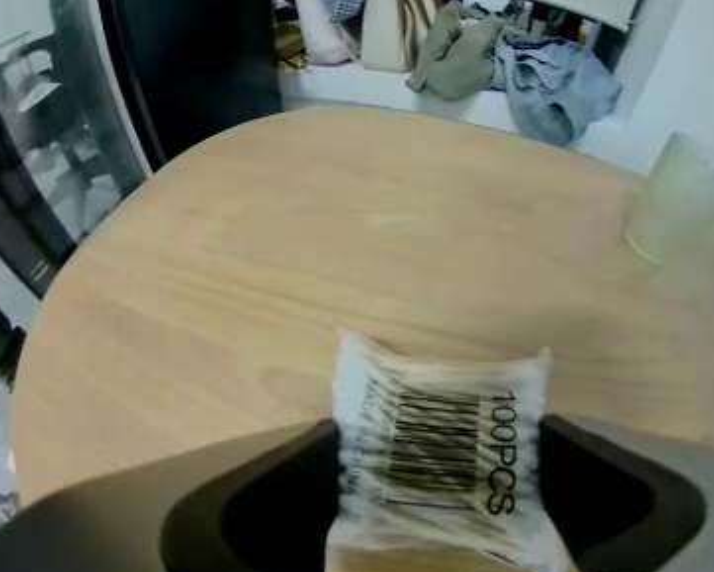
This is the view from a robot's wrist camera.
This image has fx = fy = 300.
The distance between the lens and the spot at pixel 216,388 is 15 cm.
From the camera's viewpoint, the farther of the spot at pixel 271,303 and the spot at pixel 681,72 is the spot at pixel 681,72.
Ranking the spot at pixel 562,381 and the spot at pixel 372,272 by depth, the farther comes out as the spot at pixel 372,272.
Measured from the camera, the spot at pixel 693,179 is 12 cm away.
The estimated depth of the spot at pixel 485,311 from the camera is 17 cm.
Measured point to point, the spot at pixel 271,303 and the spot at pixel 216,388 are 6 cm apart.
